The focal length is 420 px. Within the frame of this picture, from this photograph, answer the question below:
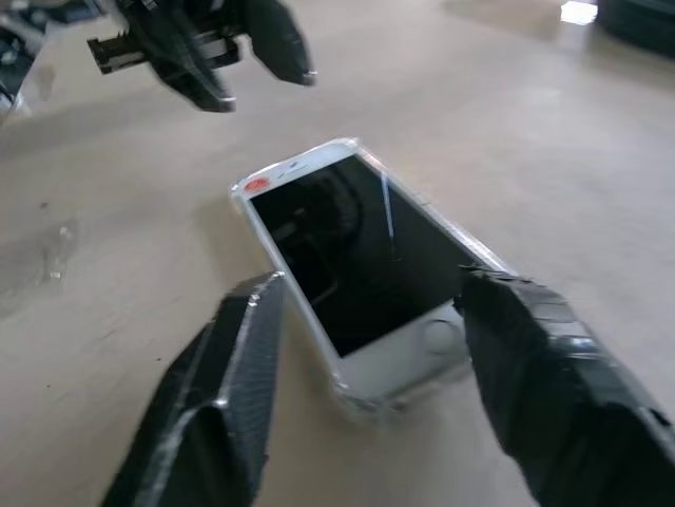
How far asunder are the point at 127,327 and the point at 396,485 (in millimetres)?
107

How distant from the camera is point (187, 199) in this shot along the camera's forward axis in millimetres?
203

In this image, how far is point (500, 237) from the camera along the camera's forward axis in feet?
0.46

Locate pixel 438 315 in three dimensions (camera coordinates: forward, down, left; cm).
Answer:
(11.7, 1.8, -3.0)

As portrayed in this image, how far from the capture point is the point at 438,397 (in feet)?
0.34

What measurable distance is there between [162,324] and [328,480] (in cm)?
8.2

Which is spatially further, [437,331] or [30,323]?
[30,323]

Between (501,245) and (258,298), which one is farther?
(501,245)

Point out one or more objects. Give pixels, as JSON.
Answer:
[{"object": "clear plastic phone case", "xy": [351, 394]}]

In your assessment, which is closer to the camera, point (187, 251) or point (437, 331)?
point (437, 331)

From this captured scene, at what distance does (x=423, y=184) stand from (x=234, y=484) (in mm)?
135

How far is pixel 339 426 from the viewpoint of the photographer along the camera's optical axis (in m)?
0.10

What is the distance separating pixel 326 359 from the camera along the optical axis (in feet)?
0.35

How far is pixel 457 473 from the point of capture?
89mm

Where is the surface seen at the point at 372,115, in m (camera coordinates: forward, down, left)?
(0.226, -0.075, -0.022)

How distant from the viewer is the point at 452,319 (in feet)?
0.38

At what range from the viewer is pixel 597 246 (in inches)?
5.18

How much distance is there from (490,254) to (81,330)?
147 mm
